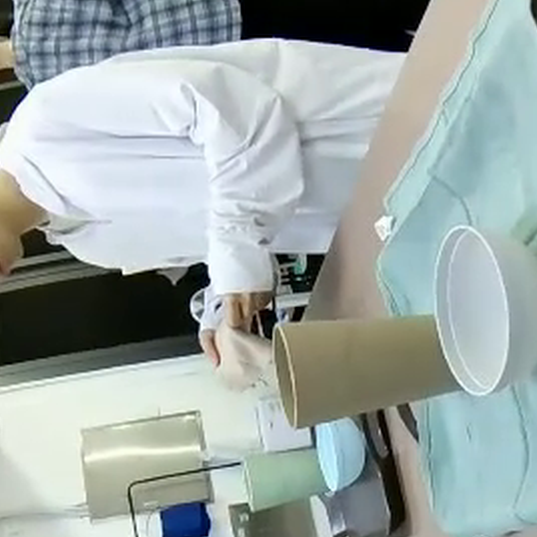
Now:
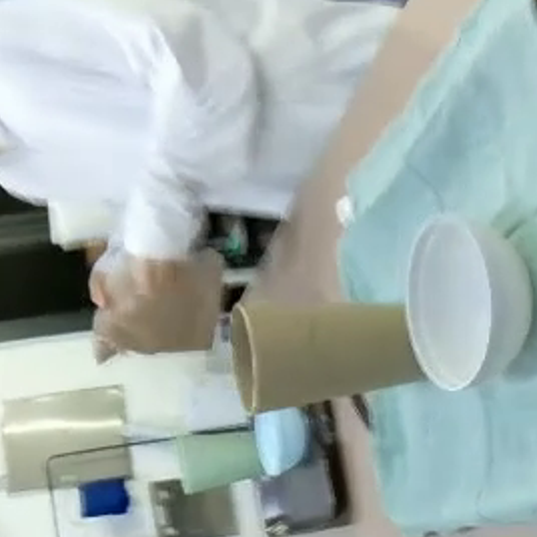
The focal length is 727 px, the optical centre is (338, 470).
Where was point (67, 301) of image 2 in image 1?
[137, 332]
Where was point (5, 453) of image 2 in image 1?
[86, 481]
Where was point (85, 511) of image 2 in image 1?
[166, 535]
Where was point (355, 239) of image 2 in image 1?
[393, 254]
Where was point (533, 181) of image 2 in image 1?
out of view
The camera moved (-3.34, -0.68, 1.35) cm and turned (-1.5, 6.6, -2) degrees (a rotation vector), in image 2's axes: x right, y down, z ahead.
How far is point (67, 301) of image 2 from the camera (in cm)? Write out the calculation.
Same point in image 1: (137, 332)
Lens distortion: too large to triangulate
Depth by eye ≈ 463.1 cm
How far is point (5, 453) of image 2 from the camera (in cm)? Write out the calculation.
Same point in image 1: (86, 481)
Lens distortion: too large to triangulate
Depth by eye ≈ 441.4 cm
